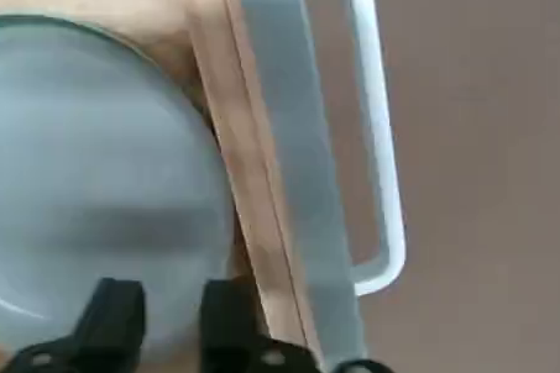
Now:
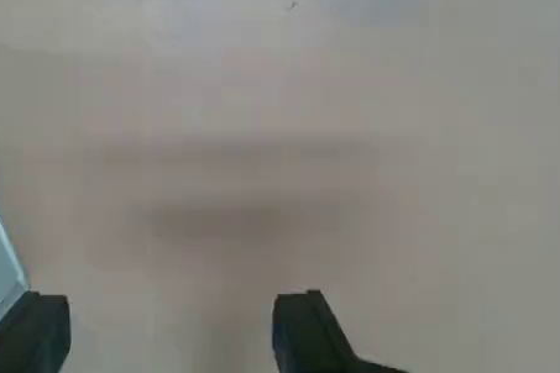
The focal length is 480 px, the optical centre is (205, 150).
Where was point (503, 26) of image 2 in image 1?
out of view
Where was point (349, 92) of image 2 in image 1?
[523, 15]
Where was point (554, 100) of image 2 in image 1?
out of view
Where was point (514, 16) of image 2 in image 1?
out of view
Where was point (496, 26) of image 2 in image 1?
out of view
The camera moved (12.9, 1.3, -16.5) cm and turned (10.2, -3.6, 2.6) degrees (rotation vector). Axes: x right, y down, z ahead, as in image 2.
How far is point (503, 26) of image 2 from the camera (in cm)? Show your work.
In image 1: out of view, so can't triangulate
Depth ≈ 56.6 cm
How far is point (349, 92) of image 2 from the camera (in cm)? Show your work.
In image 1: (523, 15)
Lens distortion: small
With the camera's turn undone = (523, 15) rotated by (-10.2, 3.6, -2.6) degrees = (551, 85)
Disparity in x = 551 − 349 = 202 px
Pixels from centre = 551 − 205 = 346 px
Depth = (focal length × move right − pixels from centre × move ahead) ÷ disparity = (480 × 12.9 − 346 × (-16.5)) ÷ 202 = (6192 − (-5709)) ÷ 202 = 11901 ÷ 202 = 58.9 cm
